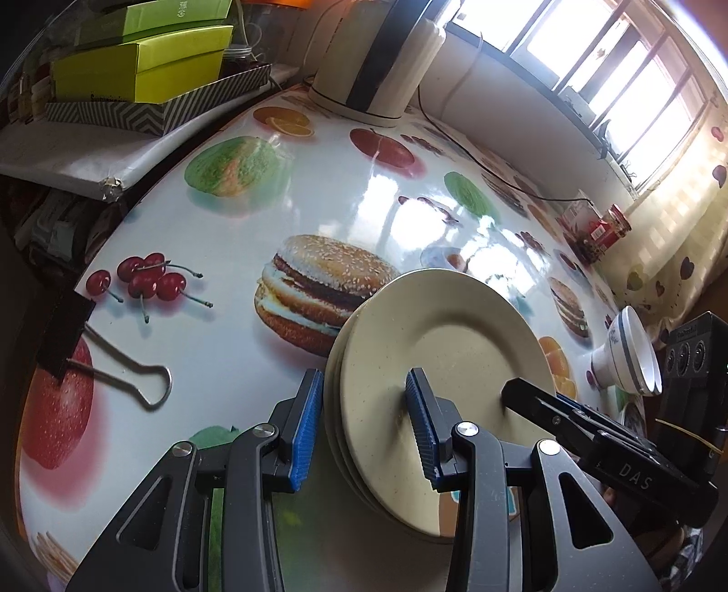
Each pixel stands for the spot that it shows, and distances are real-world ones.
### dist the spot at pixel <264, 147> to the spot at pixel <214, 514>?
26.5 centimetres.

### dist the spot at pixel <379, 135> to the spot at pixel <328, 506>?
37.2 centimetres.

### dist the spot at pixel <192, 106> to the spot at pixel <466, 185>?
34.0 centimetres.

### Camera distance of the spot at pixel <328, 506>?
10.5 centimetres.

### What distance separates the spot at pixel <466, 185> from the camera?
32.4 centimetres.

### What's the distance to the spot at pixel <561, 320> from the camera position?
26.2 centimetres.

